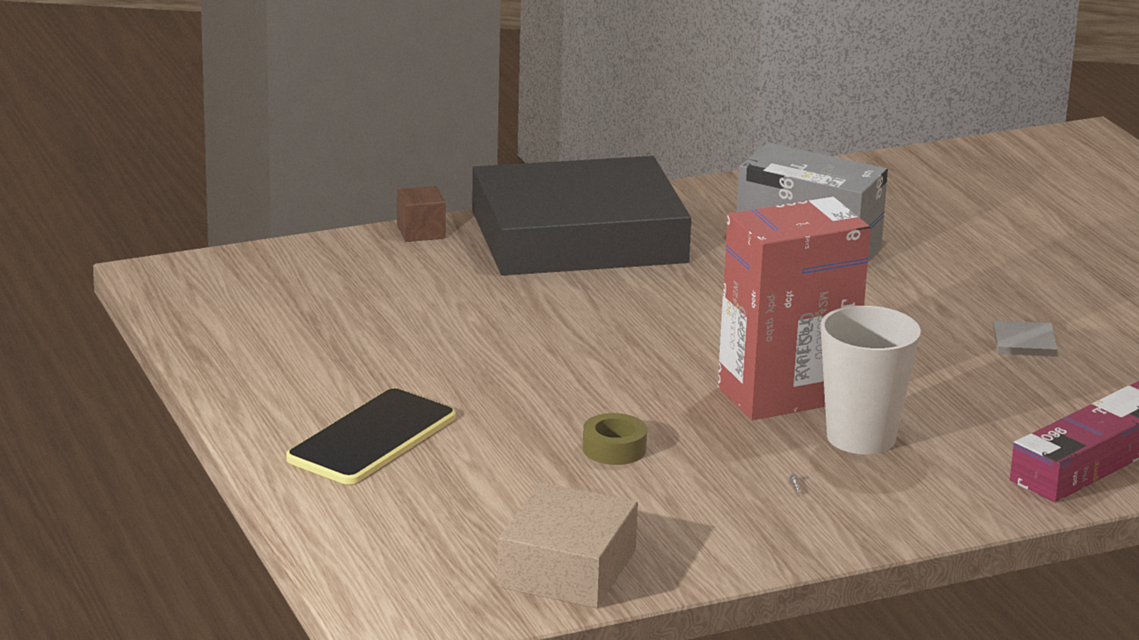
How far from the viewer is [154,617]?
11.583 ft

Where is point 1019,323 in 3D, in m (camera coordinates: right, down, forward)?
(0.387, 0.003, 2.499)

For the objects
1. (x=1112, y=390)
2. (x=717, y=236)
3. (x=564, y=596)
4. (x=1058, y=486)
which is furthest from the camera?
(x=717, y=236)

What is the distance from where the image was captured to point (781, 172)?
259.0 centimetres

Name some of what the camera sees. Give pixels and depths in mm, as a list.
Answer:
- phone [370,436]: 2283 mm
- tile [1024,338]: 2473 mm

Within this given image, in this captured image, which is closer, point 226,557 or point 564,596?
point 564,596

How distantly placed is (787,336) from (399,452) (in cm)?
32.3

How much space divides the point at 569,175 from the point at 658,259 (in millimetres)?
128

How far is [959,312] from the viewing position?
2.530 meters

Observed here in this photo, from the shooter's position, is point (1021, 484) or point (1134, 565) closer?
point (1021, 484)

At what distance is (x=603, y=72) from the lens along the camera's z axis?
4.430m

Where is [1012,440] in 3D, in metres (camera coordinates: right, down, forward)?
(0.354, 0.097, 2.324)

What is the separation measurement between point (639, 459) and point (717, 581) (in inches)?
7.37

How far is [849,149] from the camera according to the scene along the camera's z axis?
4.043m

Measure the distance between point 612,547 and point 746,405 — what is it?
294 mm

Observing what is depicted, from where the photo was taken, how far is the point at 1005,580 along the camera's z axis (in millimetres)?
3663

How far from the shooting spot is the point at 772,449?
2.299m

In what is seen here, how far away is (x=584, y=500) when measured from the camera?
2135 millimetres
